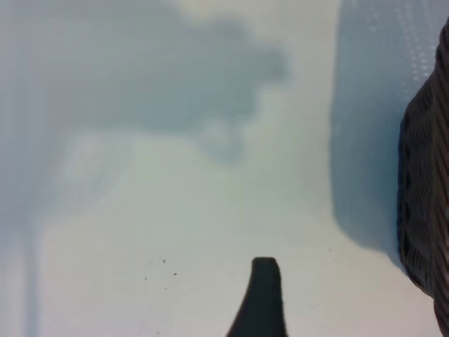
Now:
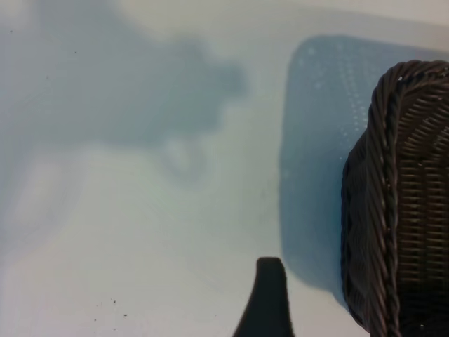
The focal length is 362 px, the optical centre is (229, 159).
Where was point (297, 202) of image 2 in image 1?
[350, 160]
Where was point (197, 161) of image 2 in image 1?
[242, 120]
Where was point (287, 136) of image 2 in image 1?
[338, 89]
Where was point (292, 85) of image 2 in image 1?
[343, 32]
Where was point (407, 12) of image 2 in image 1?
out of view
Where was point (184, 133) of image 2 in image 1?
[227, 89]
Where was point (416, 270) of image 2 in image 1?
out of view
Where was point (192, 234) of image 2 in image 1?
[239, 195]
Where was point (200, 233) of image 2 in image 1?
[248, 193]
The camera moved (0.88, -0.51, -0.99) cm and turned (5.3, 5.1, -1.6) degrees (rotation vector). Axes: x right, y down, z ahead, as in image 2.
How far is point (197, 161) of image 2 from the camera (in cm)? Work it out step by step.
In image 1: (242, 120)
Lens distortion: small
Corrected for the turn = (242, 120) rotated by (-5.3, -5.1, 1.6) degrees = (210, 154)
Disparity in x = 210 − 197 = 13 px
Pixels from centre = 210 − 229 = -19 px
Depth = (focal length × move right − pixels from centre × move ahead) / disparity = (362 × 0.88 − (-19) × (-0.99)) / 13 = (318.56 − 18.81) / 13 = 299.75 / 13 = 23.1 cm
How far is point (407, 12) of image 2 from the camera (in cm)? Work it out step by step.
In image 1: out of view, so can't triangulate
Depth by eye ≈ 26.6 cm
